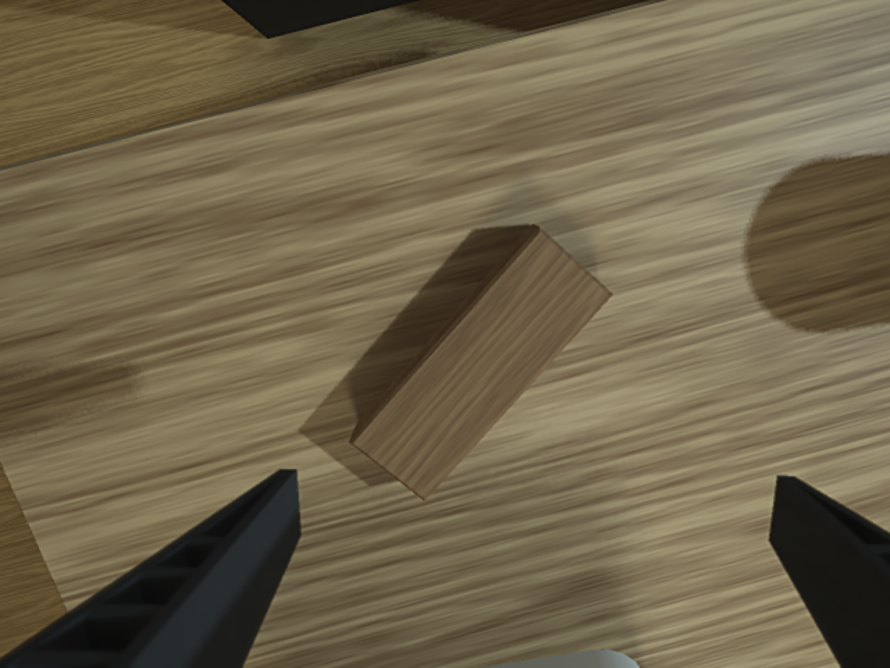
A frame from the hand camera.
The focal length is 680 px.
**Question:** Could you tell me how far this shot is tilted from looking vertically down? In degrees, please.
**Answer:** 12

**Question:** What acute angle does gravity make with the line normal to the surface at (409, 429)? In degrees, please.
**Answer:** 0

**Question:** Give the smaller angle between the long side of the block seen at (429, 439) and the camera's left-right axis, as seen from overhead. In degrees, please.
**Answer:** 49

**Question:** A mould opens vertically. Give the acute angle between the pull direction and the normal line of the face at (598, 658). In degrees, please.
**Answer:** 90

